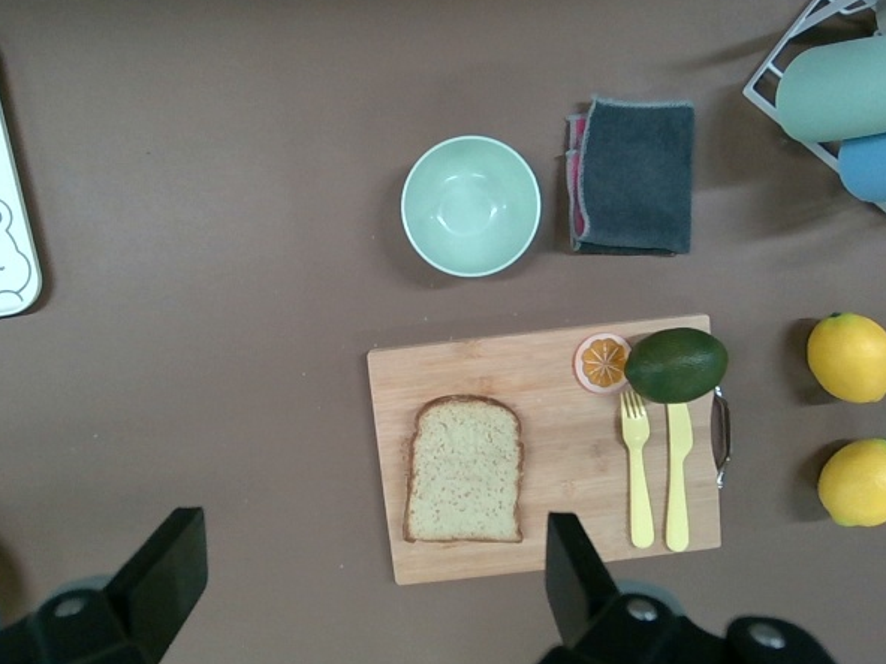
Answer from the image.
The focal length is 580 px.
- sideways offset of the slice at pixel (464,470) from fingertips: 6 centimetres to the right
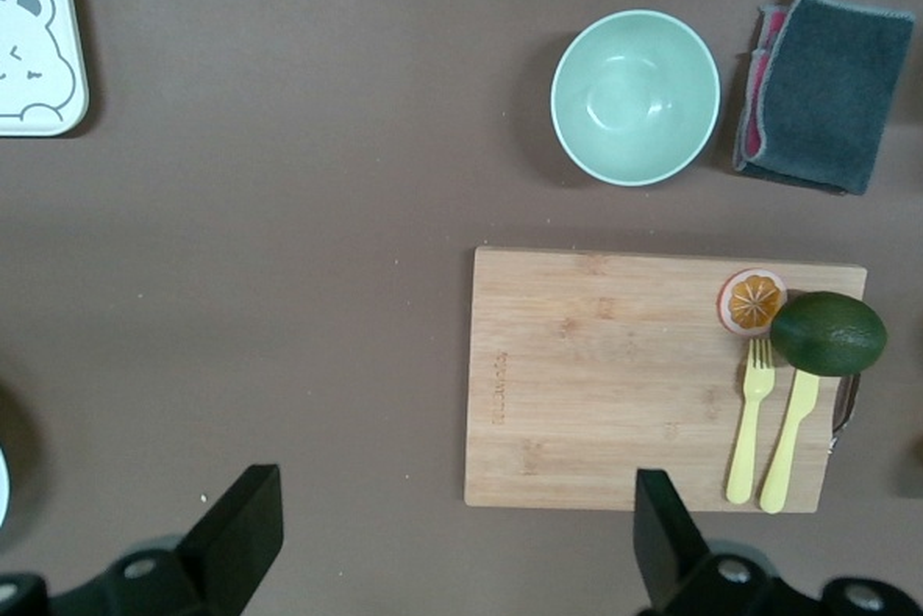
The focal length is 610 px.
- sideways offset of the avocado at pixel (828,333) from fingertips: 26 centimetres to the right
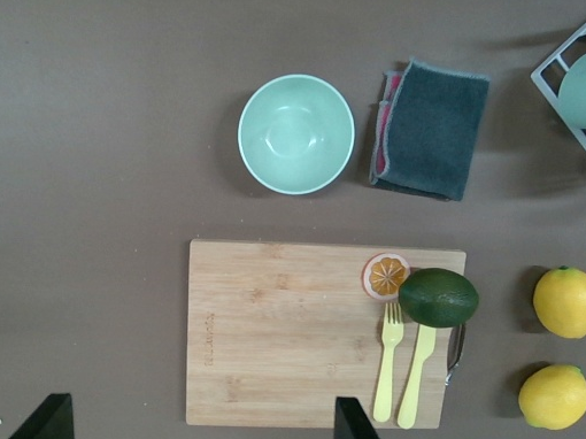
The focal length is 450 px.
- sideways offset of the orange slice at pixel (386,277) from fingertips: 19 centimetres to the right
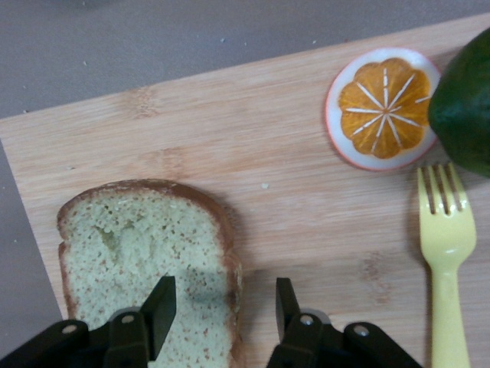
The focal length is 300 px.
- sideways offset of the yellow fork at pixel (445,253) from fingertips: 11 centimetres to the right
